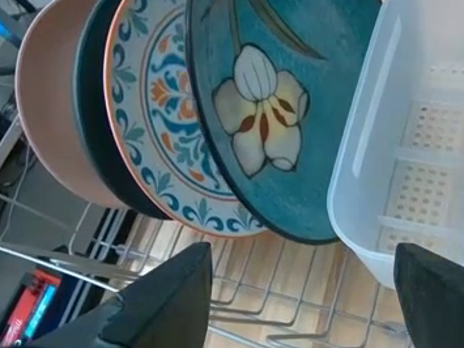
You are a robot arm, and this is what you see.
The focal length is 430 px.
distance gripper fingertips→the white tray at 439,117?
approx. 240 millimeters
